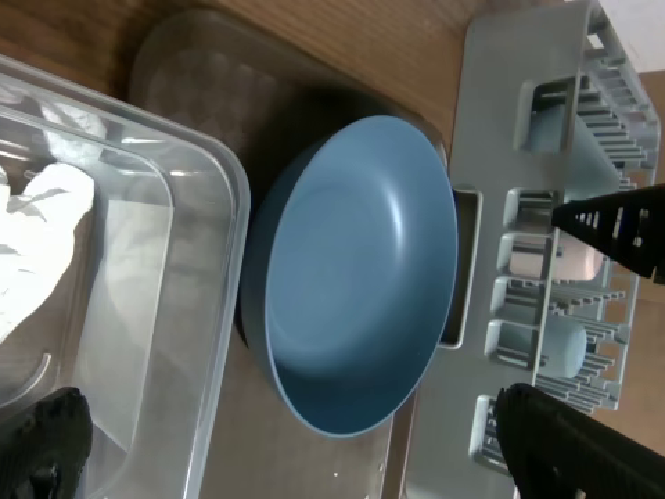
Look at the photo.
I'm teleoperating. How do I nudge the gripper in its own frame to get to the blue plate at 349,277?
right: 1.8 inches; down: 3.7 inches; forward: 8.8 inches
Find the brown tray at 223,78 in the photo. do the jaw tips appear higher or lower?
lower
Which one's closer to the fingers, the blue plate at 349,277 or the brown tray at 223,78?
the brown tray
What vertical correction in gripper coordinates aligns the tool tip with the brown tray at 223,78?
up: 1.9 inches
